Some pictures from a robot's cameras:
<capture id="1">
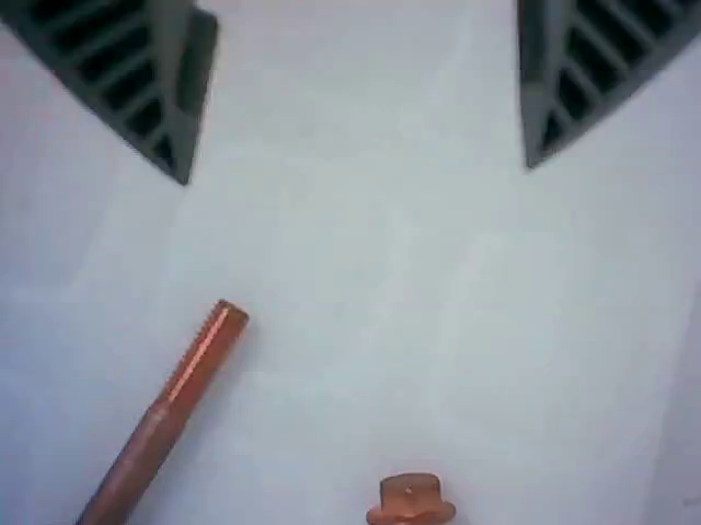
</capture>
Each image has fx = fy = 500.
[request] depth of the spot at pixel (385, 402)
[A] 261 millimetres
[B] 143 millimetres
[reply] A
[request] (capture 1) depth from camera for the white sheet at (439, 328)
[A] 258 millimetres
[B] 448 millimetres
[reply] A
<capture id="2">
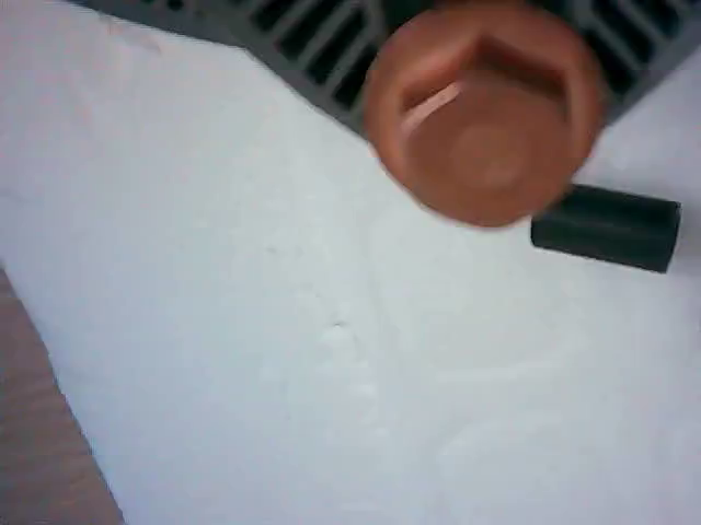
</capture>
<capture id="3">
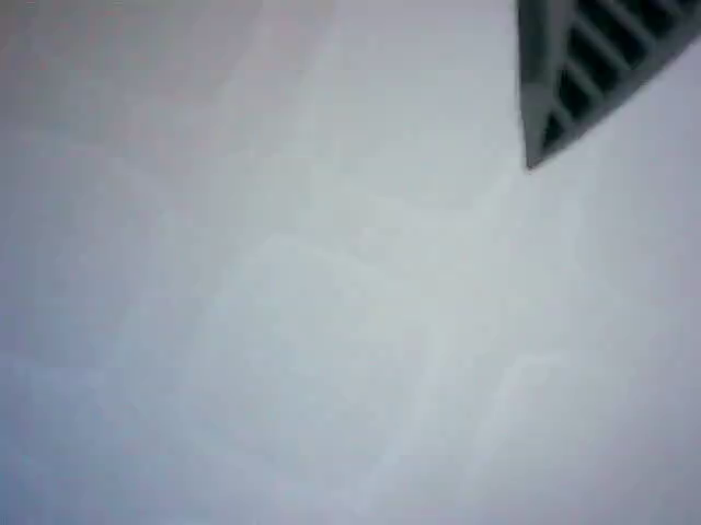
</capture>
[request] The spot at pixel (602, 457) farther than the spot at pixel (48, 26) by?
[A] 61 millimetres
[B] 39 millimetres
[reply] B
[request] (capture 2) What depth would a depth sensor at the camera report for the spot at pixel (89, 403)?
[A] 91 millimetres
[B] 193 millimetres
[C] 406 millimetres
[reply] B
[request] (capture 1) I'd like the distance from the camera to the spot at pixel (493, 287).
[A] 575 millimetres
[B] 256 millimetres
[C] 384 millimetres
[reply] B
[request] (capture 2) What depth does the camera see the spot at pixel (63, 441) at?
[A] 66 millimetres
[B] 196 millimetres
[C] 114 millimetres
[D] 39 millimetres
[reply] B
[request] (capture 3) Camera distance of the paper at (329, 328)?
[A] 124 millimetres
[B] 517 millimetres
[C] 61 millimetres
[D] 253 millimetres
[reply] D
